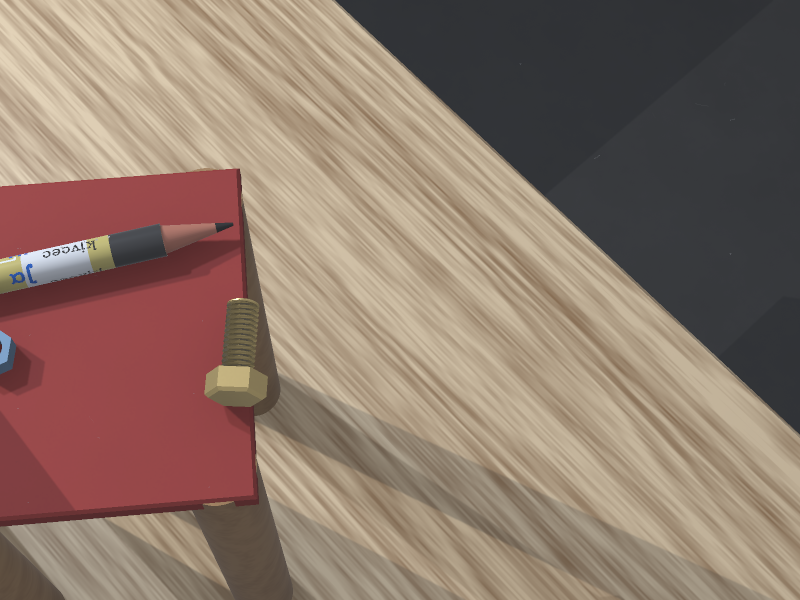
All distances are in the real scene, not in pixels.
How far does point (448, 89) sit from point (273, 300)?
2.774ft

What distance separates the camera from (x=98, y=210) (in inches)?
17.86

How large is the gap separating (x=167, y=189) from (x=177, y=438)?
8.2 cm

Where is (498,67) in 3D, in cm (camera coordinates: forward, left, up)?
(146.0, -9.9, 23.3)

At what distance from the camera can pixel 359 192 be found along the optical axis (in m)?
0.658

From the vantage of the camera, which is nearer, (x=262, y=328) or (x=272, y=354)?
(x=262, y=328)

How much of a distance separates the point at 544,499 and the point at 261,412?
0.124 m

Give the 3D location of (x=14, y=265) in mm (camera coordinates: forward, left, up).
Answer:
(435, 115, 10)

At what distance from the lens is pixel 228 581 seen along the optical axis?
1.733 ft

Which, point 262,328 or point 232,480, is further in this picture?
point 262,328

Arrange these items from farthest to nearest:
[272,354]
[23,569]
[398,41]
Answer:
[398,41] > [272,354] > [23,569]

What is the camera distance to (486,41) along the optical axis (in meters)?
1.472

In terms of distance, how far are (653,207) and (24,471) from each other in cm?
105.1

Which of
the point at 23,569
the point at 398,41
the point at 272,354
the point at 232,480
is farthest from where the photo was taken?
the point at 398,41

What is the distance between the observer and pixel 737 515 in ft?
1.974

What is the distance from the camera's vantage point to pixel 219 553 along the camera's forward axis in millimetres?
480

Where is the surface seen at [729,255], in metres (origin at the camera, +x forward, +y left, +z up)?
(1.382, -0.313, 0.042)

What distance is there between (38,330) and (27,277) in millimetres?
16

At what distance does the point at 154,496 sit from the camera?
41.8cm

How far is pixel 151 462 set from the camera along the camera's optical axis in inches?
16.62

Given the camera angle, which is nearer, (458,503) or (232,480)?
(232,480)

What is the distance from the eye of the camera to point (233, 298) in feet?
1.452

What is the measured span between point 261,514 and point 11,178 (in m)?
0.274
